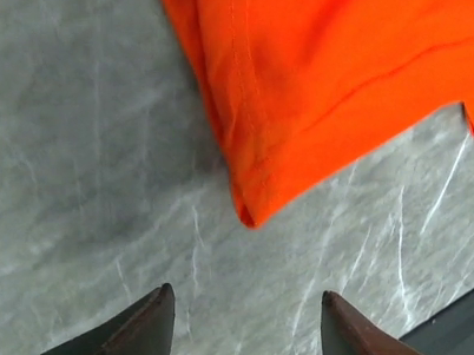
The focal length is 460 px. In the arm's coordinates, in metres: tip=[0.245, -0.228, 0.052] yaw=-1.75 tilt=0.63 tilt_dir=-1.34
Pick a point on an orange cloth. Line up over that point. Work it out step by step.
Orange cloth: pixel (320, 58)
Where the gripper would land: (188, 233)
Error right in the image ≈ 0.051 m
Error up in the image ≈ 0.060 m
Image right, in the arm's axes = (cos(yaw), sin(yaw)) = (cos(-1.75), sin(-1.75)) = (-0.178, -0.984)
Image up, in the arm's axes = (-sin(yaw), cos(yaw)) = (0.984, -0.178)
Move = error right × image right + error up × image up = 0.051 × (-0.178, -0.984) + 0.060 × (0.984, -0.178) = (0.050, -0.061) m
New position = tip + move = (0.245, -0.228) + (0.050, -0.061) = (0.295, -0.289) m
Length of the move = √(0.050² + (-0.061)²) = 0.079 m
Already lined up (within 0.02 m)? 0.079 ≥ 0.02, so no
